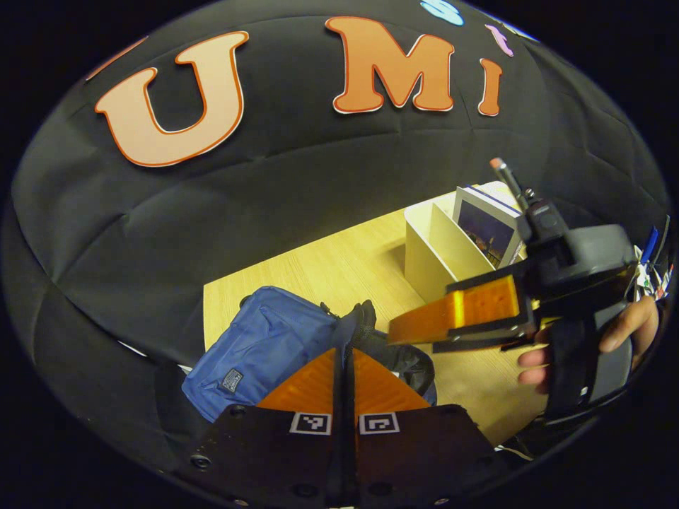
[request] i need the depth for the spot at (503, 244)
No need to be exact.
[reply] around 334 mm
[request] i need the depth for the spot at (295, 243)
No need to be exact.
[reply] around 652 mm
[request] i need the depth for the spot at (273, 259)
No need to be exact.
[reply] around 651 mm
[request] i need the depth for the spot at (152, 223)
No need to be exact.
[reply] around 390 mm
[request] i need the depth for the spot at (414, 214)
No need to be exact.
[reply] around 446 mm
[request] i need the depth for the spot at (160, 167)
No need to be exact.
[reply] around 321 mm
